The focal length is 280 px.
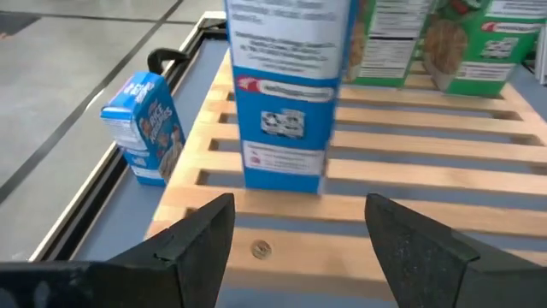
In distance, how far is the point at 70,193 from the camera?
1.356m

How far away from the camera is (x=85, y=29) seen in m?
2.646

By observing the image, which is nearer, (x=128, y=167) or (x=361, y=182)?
(x=361, y=182)

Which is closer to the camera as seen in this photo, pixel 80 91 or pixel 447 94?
pixel 447 94

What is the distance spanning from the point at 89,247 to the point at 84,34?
304.7cm

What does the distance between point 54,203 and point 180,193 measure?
1.560 meters

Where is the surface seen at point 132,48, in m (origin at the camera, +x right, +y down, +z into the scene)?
(-1.258, -0.951, 2.411)

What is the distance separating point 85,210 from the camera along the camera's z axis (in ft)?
1.032

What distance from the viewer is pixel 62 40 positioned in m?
2.479

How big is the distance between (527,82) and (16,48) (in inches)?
131.92

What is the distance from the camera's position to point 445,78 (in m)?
0.215

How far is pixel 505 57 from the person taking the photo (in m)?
0.190

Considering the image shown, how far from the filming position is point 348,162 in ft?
0.548

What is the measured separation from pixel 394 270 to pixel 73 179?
172.4cm

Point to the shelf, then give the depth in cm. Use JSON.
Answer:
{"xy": [282, 203], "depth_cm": 14.7}

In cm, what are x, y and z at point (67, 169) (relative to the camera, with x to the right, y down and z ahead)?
(-111.0, 7.0, 146.0)

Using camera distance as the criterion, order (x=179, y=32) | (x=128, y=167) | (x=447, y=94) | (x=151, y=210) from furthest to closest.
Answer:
(x=179, y=32), (x=128, y=167), (x=151, y=210), (x=447, y=94)

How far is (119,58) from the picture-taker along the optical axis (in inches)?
90.07
